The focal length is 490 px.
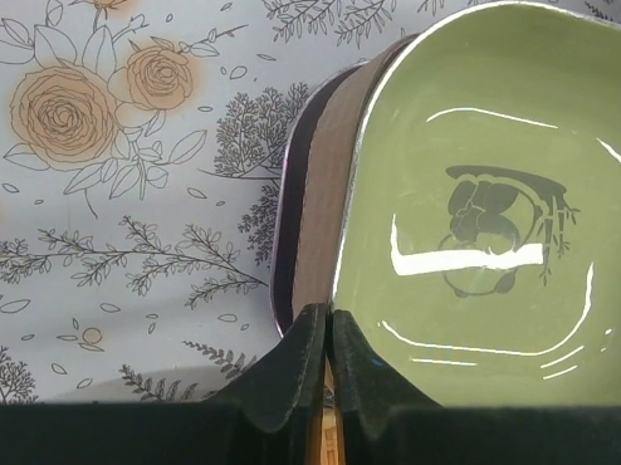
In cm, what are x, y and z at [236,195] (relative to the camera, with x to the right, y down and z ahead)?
(-3.3, -1.7, 23.0)

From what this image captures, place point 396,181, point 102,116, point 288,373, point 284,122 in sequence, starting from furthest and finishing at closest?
1. point 284,122
2. point 102,116
3. point 396,181
4. point 288,373

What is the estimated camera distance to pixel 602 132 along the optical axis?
0.181 meters

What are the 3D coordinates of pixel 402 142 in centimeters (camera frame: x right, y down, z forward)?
(3.2, -3.1, 17.3)

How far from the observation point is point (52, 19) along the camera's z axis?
0.665 ft

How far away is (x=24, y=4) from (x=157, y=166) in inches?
3.04

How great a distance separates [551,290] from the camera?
7.49 inches

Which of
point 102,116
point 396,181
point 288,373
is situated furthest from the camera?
point 102,116

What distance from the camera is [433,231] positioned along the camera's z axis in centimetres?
18.0

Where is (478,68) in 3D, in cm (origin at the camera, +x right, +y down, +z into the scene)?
(5.6, -5.5, 16.5)

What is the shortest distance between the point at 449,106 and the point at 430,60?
20mm

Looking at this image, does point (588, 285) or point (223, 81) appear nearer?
point (588, 285)

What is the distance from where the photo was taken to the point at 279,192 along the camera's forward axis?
23.4 cm

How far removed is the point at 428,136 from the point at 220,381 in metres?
0.147

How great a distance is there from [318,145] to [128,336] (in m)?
0.124

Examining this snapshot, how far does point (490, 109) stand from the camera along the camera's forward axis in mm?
175

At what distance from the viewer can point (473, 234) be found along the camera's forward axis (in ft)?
0.596

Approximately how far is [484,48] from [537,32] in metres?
0.016

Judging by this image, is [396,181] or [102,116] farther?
[102,116]

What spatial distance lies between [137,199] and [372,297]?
4.36 inches

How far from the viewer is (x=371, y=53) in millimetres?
243

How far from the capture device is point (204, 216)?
0.226 metres

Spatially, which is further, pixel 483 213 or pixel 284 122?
pixel 284 122
